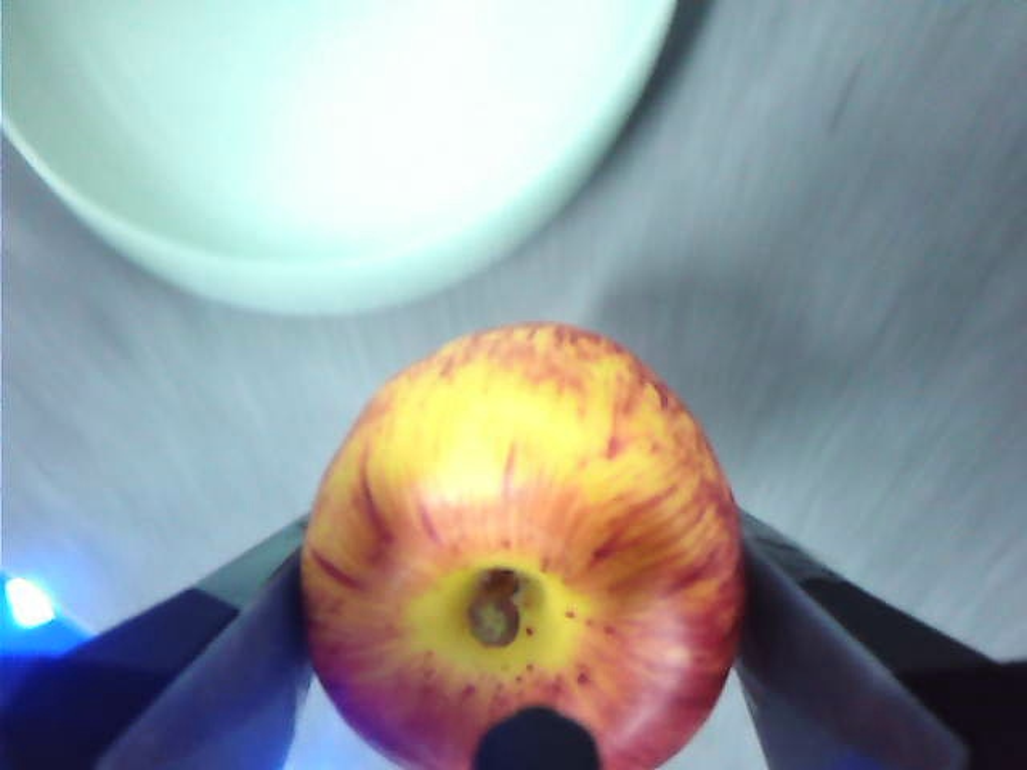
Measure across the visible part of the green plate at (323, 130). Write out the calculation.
True size ~ 15.1 cm
Opposite edges: (24, 157), (597, 157)
Apparent size = 597 - 24 = 573 px
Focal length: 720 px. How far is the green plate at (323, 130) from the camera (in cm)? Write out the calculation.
Depth = focal length * true size / apparent size = 720 * 15.1 / 573 = 19.0 cm
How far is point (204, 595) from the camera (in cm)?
9.4
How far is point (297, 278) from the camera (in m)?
0.204
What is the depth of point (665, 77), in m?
0.196
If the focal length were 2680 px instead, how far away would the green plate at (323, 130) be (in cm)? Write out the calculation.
Depth = focal length * true size / apparent size = 2680 * 15.1 / 573 = 70.6 cm
